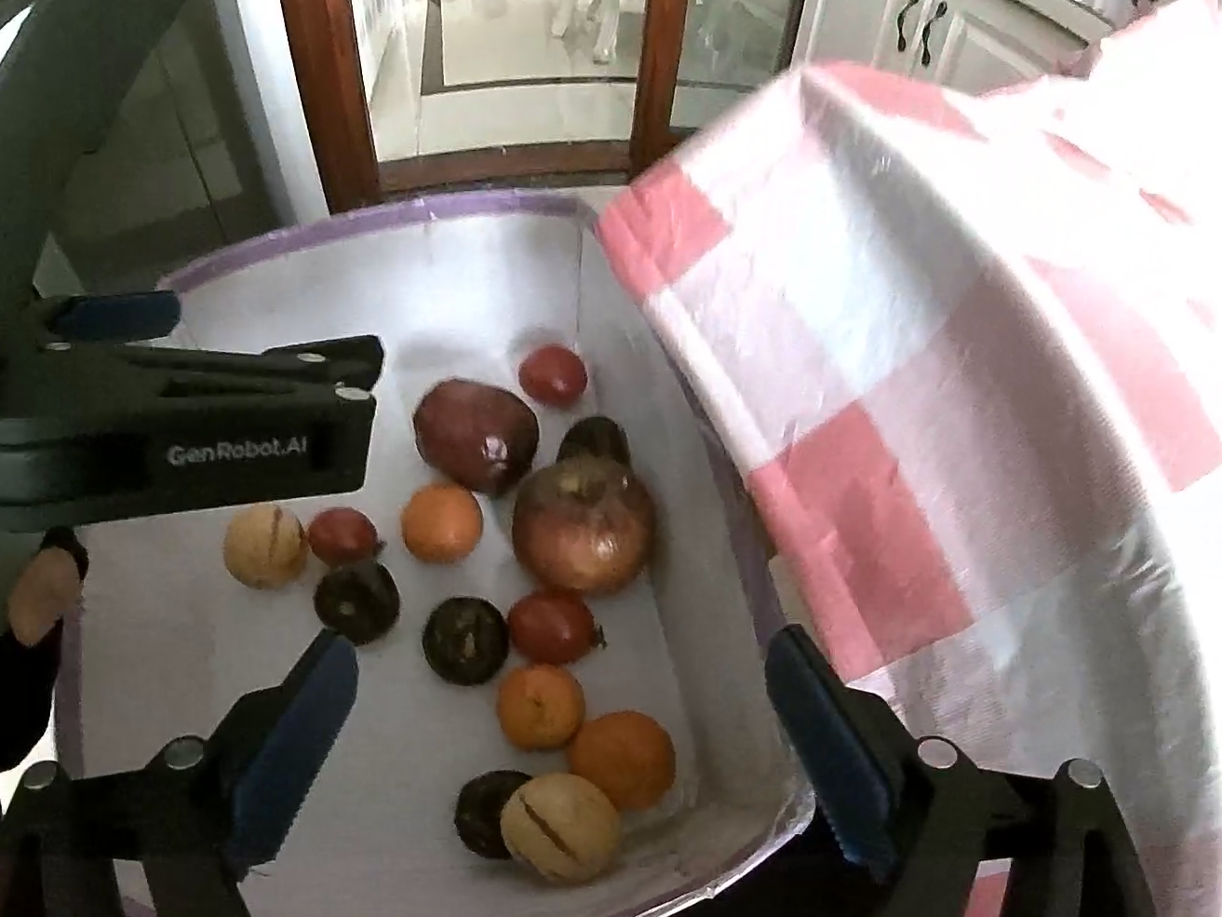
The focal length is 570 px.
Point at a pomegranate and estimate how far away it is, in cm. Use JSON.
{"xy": [584, 528], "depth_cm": 24.0}
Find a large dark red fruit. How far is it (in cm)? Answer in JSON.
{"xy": [475, 437], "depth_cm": 27.6}
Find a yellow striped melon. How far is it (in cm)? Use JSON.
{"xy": [561, 828], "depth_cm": 17.7}
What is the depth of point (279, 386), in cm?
10.0
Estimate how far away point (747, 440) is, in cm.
13.3
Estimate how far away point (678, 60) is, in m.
1.061
